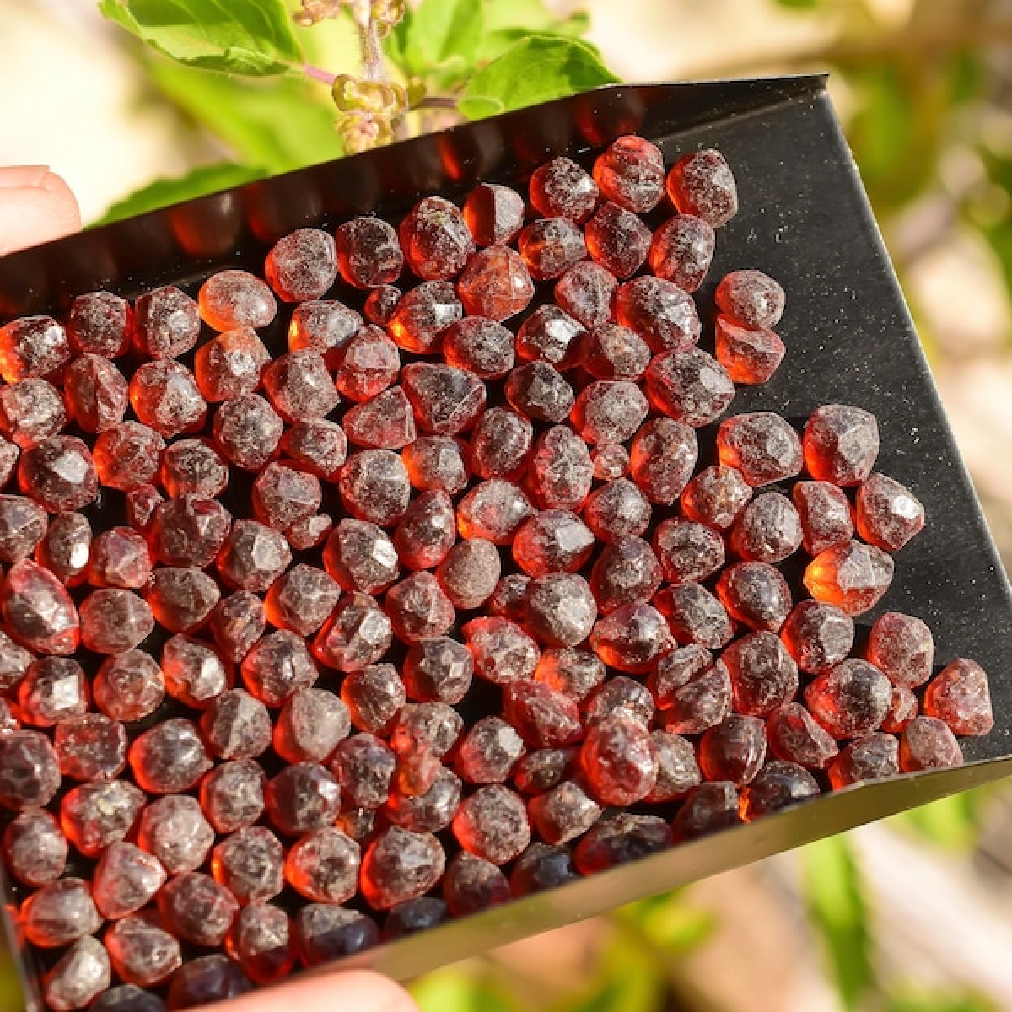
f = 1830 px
measured depth of the green leaf at <255, 115>: 0.282 m
the translucent red stone at <618, 761> depth estimate: 0.213 m
the spot at <257, 629> depth: 0.221 m
